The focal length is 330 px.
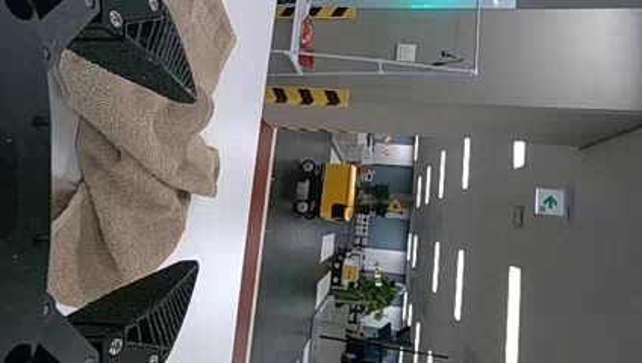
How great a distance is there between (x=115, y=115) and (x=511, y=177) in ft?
15.228

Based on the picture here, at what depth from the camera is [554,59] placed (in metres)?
2.068

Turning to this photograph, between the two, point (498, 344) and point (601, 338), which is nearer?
point (601, 338)

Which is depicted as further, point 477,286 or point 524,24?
point 477,286

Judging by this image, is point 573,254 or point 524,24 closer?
point 524,24

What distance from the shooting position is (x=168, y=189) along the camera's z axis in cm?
32.9

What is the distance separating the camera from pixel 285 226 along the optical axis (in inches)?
156.20

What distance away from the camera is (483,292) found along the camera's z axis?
4791 mm

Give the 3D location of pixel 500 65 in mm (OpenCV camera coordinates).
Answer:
(1133, -744, 2119)

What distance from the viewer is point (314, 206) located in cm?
436.4

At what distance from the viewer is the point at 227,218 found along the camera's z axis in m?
0.577

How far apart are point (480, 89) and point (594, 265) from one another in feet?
5.294

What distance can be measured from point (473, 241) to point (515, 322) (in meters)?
2.087

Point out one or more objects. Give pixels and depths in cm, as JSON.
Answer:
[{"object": "towel", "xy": [137, 174], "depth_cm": 29.2}]

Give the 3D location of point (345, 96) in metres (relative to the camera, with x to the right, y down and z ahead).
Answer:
(0.137, -0.577, 2.253)

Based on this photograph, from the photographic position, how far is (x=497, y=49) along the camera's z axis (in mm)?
2140

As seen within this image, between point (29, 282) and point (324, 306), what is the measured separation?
788.5cm

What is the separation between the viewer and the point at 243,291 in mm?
2779
